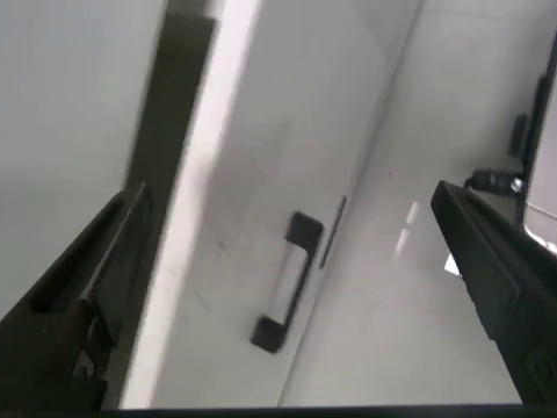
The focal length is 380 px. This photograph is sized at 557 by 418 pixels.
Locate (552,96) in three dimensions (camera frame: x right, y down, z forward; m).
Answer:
(0.274, -0.112, 0.386)

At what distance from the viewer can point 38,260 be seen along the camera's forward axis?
16.9cm

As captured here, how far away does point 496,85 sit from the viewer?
61.0 cm

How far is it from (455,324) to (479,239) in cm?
61.6

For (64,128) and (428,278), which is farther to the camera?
(428,278)

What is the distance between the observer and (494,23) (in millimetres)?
611

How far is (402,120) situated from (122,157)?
574 millimetres

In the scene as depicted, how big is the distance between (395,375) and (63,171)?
67.3 cm

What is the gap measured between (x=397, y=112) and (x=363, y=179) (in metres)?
0.130

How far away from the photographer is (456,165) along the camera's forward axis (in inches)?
24.98

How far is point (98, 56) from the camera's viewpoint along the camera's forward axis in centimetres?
16.3

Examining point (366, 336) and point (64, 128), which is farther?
point (366, 336)

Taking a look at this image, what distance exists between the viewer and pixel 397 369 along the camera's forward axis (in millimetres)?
676

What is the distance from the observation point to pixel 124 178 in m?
0.198

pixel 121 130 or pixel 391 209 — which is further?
pixel 391 209

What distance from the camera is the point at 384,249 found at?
2.241 ft

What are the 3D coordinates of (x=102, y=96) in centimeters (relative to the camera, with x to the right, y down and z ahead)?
(-8.0, -5.1, 17.1)

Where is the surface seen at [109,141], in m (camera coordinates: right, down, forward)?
(-0.082, -0.033, 0.182)

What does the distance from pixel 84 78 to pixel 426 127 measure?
1.967 feet

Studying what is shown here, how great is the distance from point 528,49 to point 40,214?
2.282ft

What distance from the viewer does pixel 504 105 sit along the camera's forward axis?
60.6 cm
